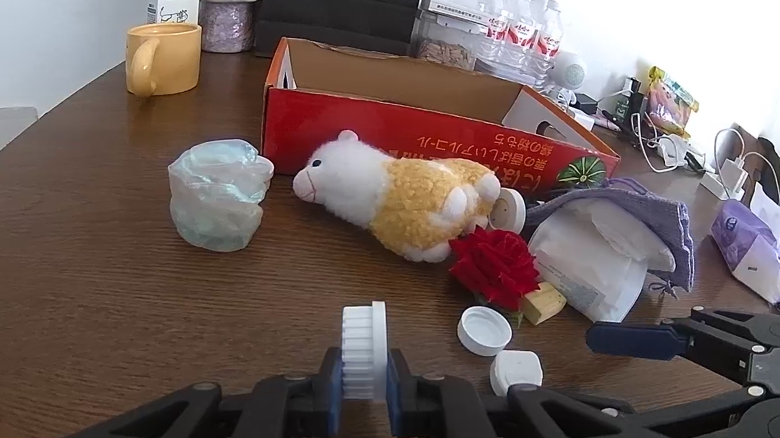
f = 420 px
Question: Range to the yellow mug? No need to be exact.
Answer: 39 cm

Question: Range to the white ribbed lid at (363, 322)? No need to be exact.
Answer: 15 cm

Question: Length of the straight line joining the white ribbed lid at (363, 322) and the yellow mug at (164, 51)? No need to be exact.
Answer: 42 cm

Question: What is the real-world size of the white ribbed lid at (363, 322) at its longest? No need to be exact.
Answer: 3 cm

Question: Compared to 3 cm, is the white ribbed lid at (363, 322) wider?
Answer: nope

